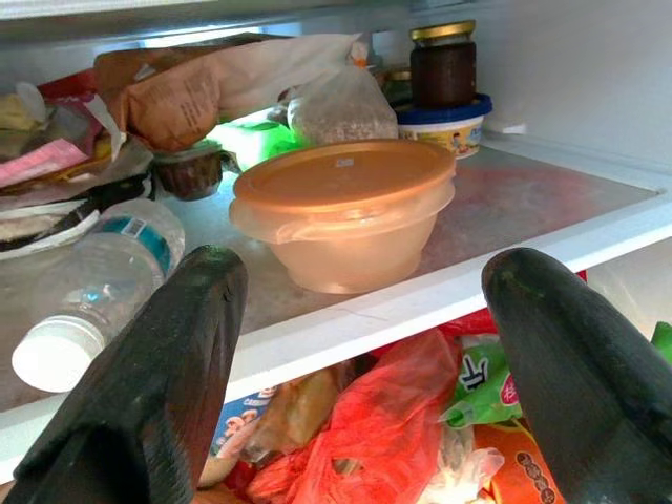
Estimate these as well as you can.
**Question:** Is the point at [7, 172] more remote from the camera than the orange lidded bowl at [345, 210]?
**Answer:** Yep

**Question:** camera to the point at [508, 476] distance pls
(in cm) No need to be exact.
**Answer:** Roughly 33 centimetres from the viewpoint.

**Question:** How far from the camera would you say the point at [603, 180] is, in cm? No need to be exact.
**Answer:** Roughly 34 centimetres.

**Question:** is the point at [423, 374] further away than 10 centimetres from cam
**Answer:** Yep

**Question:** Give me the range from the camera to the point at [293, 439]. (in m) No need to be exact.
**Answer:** About 0.31 metres.

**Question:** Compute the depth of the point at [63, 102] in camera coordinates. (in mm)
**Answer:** The camera is 363 millimetres from the point at [63, 102].

